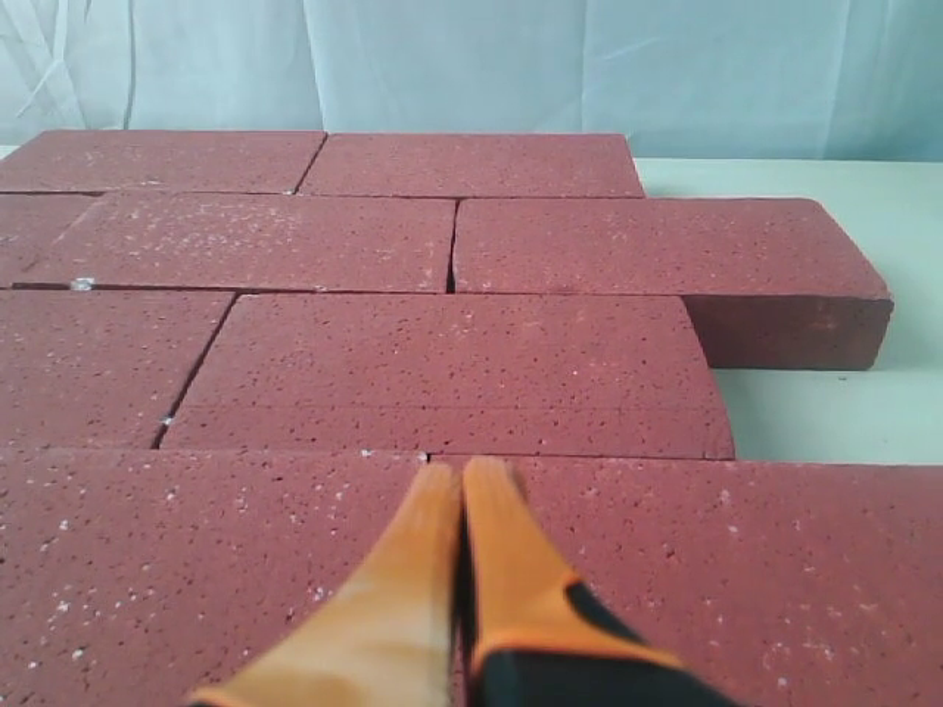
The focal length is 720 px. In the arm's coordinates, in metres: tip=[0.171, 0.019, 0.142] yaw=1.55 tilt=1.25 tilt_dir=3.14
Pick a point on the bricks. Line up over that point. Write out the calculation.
Bricks: at (444, 370)
Spot straight below the gripper: below the picture
Error right in the picture ≈ -0.016 m
Error up in the picture ≈ 0.176 m
Picture right, in the arm's axes = (cos(yaw), sin(yaw)) = (cos(1.55), sin(1.55)) = (0.021, 1.000)
Picture up, in the arm's axes = (-sin(yaw), cos(yaw)) = (-1.000, 0.021)
Move = error right × picture right + error up × picture up = -0.016 × (0.021, 1.000) + 0.176 × (-1.000, 0.021) = (-0.176, -0.012) m
Goal = tip + move = (0.171, 0.019) + (-0.176, -0.012) = (-0.005, 0.007) m
Distance to move = √((-0.176)² + (-0.012)²) = 0.176 m
Lined up to begin with (within 0.02 m)? 0.176 ≥ 0.02, so no
